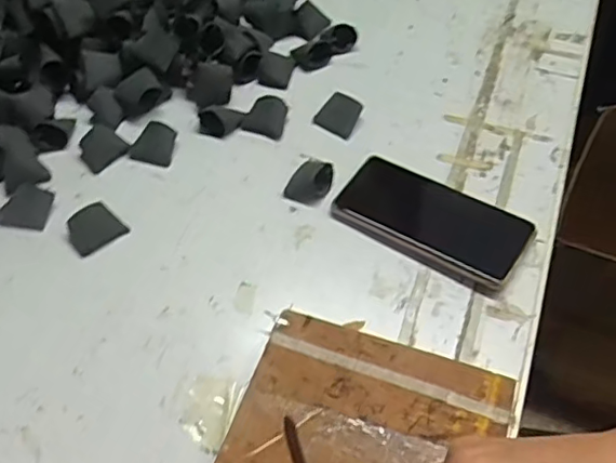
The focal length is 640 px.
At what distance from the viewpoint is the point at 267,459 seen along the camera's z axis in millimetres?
421

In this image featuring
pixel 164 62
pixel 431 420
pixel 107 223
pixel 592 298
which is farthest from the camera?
pixel 592 298

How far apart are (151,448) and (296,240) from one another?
202 millimetres

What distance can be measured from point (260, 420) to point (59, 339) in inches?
6.96

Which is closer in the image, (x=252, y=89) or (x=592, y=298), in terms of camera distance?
(x=252, y=89)

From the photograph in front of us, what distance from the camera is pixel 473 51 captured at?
2.262 feet

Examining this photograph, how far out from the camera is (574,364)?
110.1cm

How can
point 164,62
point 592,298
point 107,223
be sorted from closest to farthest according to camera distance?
point 107,223, point 164,62, point 592,298

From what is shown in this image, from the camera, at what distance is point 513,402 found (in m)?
0.445

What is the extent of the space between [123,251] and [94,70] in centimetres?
22.3

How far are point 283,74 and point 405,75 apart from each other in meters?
0.129

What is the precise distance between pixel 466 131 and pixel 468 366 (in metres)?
0.250

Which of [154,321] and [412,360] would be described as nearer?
[412,360]

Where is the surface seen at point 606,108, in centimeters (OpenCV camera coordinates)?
(48.5, -19.9, 103.3)

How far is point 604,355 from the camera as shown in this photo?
1.049 m

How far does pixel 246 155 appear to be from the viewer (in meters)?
0.612

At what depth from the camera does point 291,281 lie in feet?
1.704

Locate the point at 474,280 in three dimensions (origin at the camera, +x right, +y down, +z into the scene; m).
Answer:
(0.133, 0.039, 0.505)

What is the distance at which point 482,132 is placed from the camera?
613 mm

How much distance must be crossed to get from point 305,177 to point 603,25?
78.6 cm

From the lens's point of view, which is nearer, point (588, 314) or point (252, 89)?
point (252, 89)

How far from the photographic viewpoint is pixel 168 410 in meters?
0.459

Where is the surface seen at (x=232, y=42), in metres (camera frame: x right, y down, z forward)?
(-0.077, -0.194, 0.655)
